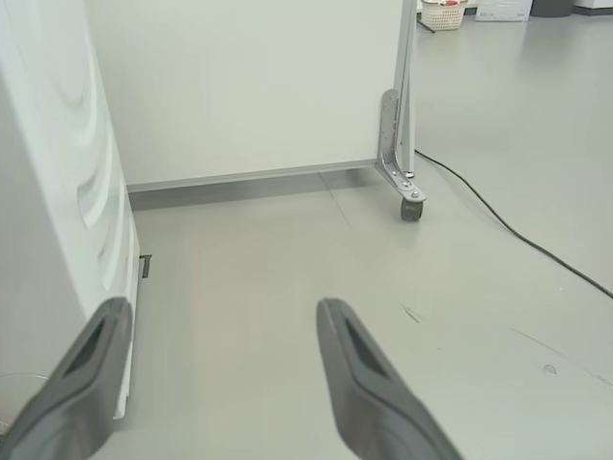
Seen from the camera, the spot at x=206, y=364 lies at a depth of 70 cm.
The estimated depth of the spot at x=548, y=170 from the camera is 132 cm.
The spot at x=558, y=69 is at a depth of 220 cm.
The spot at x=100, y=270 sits 57 cm from the camera.
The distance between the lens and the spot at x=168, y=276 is 91 cm.
